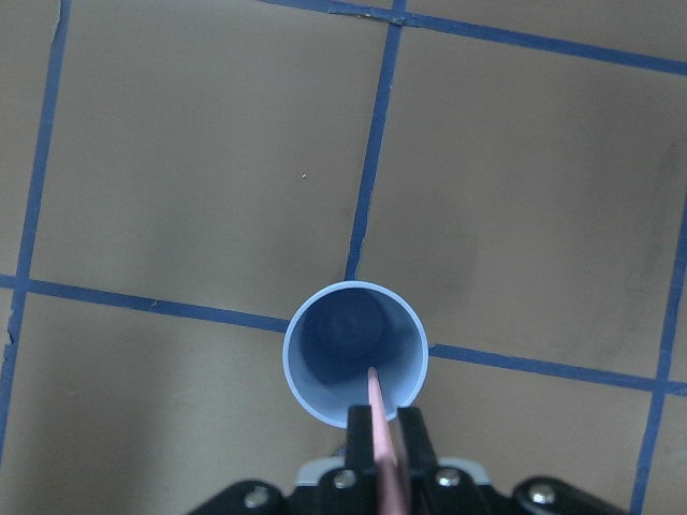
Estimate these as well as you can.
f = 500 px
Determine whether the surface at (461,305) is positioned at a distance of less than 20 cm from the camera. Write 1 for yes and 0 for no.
0
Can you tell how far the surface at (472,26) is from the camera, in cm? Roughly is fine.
37 cm
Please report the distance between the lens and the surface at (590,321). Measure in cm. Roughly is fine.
37 cm
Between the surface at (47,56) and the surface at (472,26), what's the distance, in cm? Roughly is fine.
31 cm
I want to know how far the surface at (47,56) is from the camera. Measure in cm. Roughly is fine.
37 cm
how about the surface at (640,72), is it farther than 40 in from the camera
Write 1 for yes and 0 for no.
0
